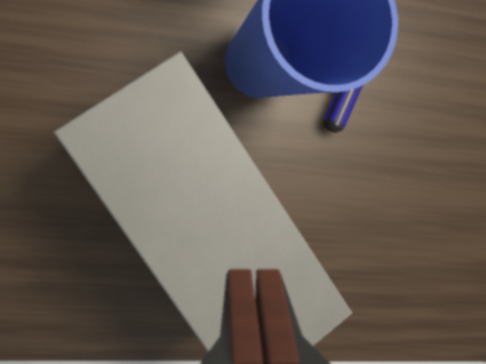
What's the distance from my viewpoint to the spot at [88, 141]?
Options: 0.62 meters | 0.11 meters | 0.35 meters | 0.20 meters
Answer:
0.20 meters
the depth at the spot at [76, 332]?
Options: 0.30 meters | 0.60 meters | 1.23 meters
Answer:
0.30 meters
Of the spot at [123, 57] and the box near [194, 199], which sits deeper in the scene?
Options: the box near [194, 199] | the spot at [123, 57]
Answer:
the spot at [123, 57]
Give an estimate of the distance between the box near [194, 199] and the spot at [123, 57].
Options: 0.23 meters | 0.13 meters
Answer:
0.13 meters
